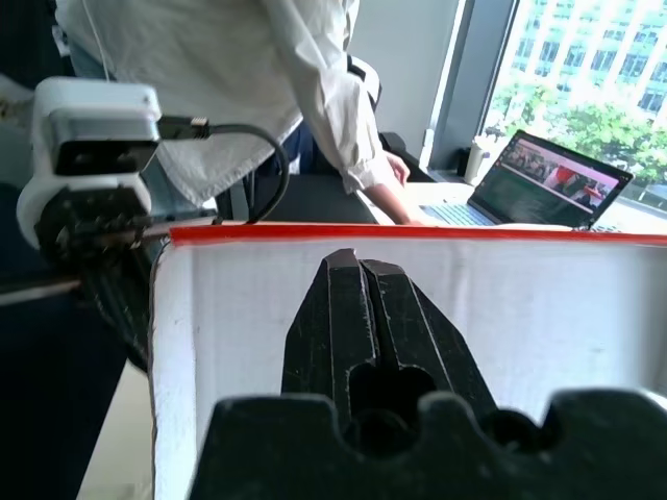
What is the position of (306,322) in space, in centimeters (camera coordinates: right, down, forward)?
(-0.4, 1.3, 7.2)

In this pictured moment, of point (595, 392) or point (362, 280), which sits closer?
point (595, 392)

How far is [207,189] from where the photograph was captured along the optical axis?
708 millimetres

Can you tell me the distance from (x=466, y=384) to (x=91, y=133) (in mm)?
196

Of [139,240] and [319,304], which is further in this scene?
[139,240]

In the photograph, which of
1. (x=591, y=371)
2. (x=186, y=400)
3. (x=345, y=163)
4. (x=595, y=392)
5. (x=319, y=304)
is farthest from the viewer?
(x=345, y=163)

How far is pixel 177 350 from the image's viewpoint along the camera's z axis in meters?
0.176

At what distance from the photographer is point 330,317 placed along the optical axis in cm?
7.0

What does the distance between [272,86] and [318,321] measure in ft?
2.229

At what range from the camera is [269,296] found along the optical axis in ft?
0.615

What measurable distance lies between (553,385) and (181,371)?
19.9cm

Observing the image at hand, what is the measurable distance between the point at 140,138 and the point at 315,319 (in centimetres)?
17.0

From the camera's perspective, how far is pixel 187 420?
173 mm

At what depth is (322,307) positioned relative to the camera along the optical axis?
7.3 cm

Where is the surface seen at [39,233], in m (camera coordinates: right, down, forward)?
(-0.141, -0.008, 0.199)

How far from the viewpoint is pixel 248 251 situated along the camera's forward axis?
190 mm

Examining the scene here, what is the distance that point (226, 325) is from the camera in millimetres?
183

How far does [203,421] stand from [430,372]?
14.5 cm

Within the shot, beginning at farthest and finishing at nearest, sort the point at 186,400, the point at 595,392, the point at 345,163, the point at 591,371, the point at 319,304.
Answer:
the point at 345,163 > the point at 591,371 > the point at 186,400 > the point at 319,304 > the point at 595,392

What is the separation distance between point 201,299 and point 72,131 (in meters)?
0.096

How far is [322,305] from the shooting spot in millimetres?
74

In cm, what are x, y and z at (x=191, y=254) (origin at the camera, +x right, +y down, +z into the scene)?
(-6.2, 0.2, 18.6)

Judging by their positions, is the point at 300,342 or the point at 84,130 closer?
the point at 300,342
